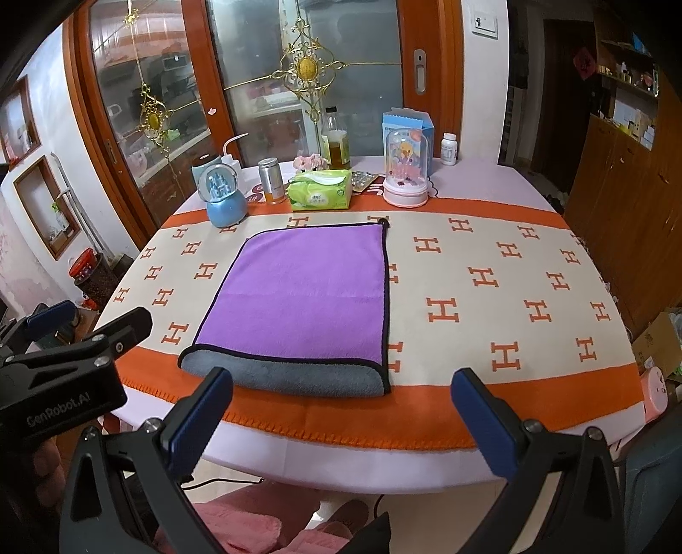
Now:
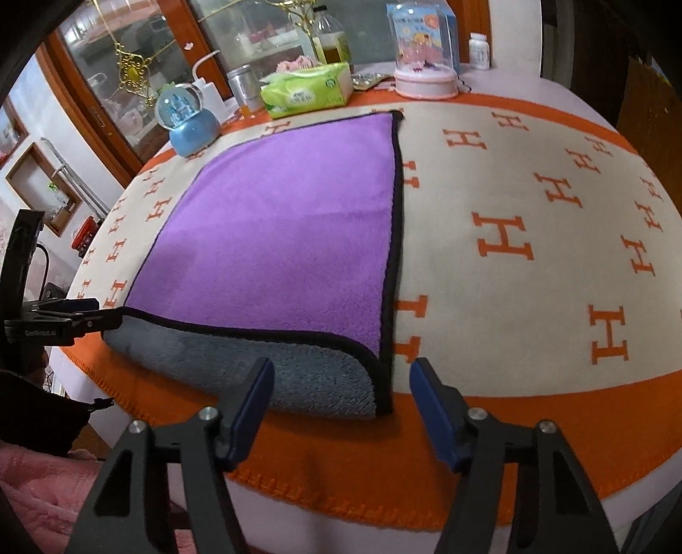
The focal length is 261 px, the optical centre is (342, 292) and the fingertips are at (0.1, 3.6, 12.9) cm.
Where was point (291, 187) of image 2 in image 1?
[324, 275]
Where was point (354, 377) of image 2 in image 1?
[373, 378]
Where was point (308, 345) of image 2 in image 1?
[349, 364]
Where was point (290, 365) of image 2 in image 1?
[340, 374]
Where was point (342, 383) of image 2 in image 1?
[368, 380]
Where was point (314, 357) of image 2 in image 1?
[353, 370]
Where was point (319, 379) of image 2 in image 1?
[357, 379]
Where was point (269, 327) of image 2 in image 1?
[325, 357]
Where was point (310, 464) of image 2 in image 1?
[352, 423]
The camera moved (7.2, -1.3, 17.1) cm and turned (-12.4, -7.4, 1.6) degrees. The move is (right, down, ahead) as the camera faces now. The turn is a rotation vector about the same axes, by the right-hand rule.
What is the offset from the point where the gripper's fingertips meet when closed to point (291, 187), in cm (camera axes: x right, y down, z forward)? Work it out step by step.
Match in image 1: (324, 275)
Lens distortion: small
Without the rotation = (324, 275) rotated by (12.4, 7.4, -1.6) degrees = (357, 217)
Parallax in x = 357 - 291 = 66 px
Pixels from centre = 357 - 342 = 15 px
Depth = (focal length * move right - pixels from centre * move ahead) / parallax = (261 * 7.2 - 15 * 17.1) / 66 = (1879.2 - 256.5) / 66 = 1622.7 / 66 = 24.6 cm
Right of the camera ≈ -5.1 cm
Down from the camera ≈ -10.6 cm
Offset = (right, down, depth) - fingertips = (-5.1, -10.6, 24.6) - (0.1, 3.6, 12.9) = (-5.2, -14.2, 11.7) cm
Would the fingertips close on that exact spot? no
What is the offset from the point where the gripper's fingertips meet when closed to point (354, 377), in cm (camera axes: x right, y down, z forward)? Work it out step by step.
Match in image 1: (373, 378)
Lens distortion: small
Without the rotation = (373, 378) rotated by (12.4, 7.4, -1.6) degrees = (407, 319)
Parallax in y = 319 - 377 = -58 px
Pixels from centre = 319 - 292 = 27 px
Depth = (focal length * move down - pixels from centre * move ahead) / parallax = (261 * (-1.3) - 27 * 17.1) / (-58) = (-339.3 - 461.7) / (-58) = -801 / (-58) = 13.8 cm
Right of the camera ≈ 0.7 cm
Down from the camera ≈ 4.7 cm
Offset = (right, down, depth) - fingertips = (0.7, 4.7, 13.8) - (0.1, 3.6, 12.9) = (0.6, 1.1, 0.9) cm
Would the fingertips close on that exact spot? maybe
